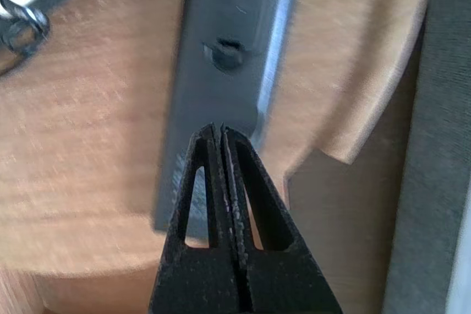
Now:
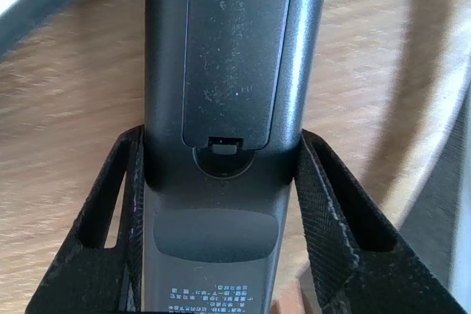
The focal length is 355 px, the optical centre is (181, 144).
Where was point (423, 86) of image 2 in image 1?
[383, 32]
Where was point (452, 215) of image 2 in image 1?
[459, 215]
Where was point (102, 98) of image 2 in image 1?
[154, 22]
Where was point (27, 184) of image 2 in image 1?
[93, 82]
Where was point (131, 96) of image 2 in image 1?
[174, 22]
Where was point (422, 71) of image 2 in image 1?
[383, 21]
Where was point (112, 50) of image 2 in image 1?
out of view
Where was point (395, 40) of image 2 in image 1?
out of view
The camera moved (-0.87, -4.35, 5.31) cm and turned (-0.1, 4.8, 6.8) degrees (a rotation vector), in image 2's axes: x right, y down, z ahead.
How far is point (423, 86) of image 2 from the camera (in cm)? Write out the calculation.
Same point in image 1: (383, 32)
Lens distortion: small
Without the rotation = (383, 32) rotated by (0.1, -4.8, -6.8) degrees = (332, 15)
Disparity in x = 332 − 423 = -91 px
Pixels from centre = 332 − 181 = 151 px
Depth = (focal length × move right − pixels from centre × move ahead) / disparity = (355 × (-0.87) − 151 × 5.31) / (-91) = (-308.85 − 801.81) / (-91) = -1110.66 / (-91) = 12.2 cm
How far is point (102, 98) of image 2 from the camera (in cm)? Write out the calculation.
Same point in image 1: (154, 22)
Lens distortion: small
Without the rotation = (154, 22) rotated by (0.1, -4.8, -6.8) degrees = (109, 26)
Disparity in y = 26 − 98 = -72 px
Pixels from centre = 26 − 144 = -118 px
Depth = (focal length × move down − pixels from centre × move ahead) / disparity = (355 × (-4.35) − (-118) × 5.31) / (-72) = (-1544.25 − (-626.58)) / (-72) = -917.67 / (-72) = 12.7 cm
